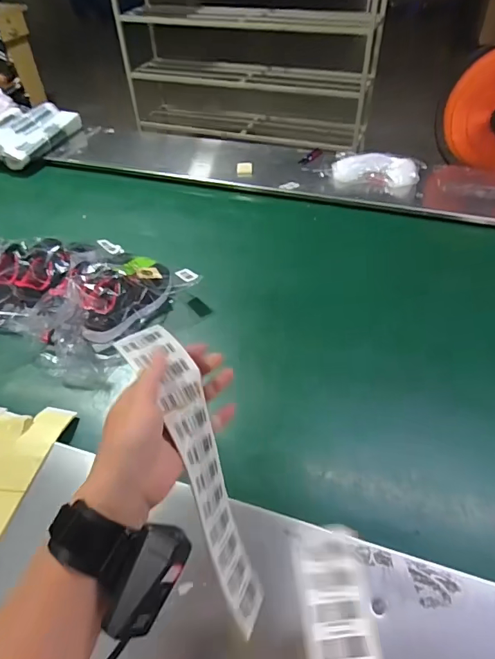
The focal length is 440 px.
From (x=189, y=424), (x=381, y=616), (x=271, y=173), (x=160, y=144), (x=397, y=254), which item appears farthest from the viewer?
(x=160, y=144)

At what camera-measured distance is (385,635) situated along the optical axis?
450 millimetres

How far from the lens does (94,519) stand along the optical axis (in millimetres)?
305

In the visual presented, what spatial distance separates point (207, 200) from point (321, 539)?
2.981ft

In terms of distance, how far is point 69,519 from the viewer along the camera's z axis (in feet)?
0.995

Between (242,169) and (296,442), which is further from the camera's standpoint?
(242,169)

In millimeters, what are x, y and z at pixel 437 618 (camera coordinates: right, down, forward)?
(200, 304, 459)

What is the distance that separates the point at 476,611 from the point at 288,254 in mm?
693

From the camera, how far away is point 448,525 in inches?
21.46

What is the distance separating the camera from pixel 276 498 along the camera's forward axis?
56.5 centimetres

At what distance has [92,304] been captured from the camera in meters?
0.730

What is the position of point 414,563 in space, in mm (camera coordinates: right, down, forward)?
(189, 265, 494)

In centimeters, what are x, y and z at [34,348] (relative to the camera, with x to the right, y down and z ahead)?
(-36.3, 3.2, 74.4)

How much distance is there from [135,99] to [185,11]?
473 mm

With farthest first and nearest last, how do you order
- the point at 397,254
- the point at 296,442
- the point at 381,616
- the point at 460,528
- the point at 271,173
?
the point at 271,173 → the point at 397,254 → the point at 296,442 → the point at 460,528 → the point at 381,616

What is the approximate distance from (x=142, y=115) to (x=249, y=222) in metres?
1.625

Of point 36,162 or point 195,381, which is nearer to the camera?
point 195,381

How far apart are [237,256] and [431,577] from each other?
67.9 centimetres

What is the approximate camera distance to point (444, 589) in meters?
0.475

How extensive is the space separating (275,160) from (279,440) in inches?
31.50

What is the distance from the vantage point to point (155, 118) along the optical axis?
7.681 ft

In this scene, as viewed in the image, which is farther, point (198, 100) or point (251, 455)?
point (198, 100)

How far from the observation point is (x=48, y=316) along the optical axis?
74.8 cm
